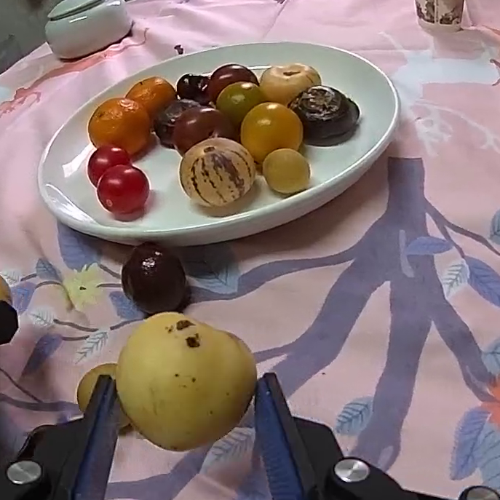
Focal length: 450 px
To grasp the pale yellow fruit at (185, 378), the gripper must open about 0.036 metres.
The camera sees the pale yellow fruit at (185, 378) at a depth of 0.105 metres.
